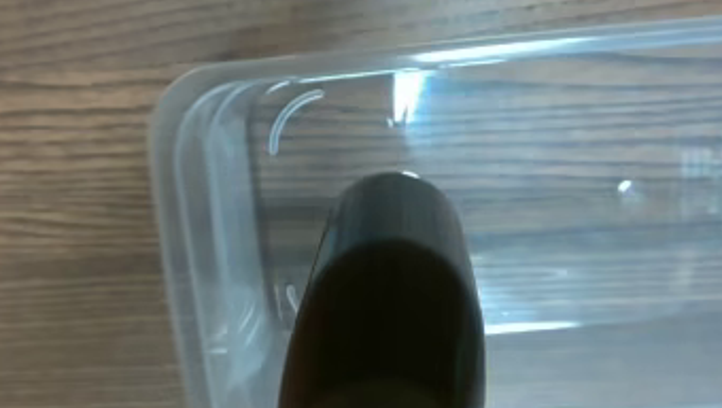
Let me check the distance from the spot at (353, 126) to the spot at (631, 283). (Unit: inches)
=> approx 5.3 in
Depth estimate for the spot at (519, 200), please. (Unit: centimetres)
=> It's about 27.8 cm away.
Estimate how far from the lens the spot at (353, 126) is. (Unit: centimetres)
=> Maybe 26.9 cm.
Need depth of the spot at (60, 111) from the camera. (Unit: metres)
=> Somewhere near 0.266 m.
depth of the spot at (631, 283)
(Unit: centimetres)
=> Maybe 28.7 cm.
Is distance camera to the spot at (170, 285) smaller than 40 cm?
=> Yes.
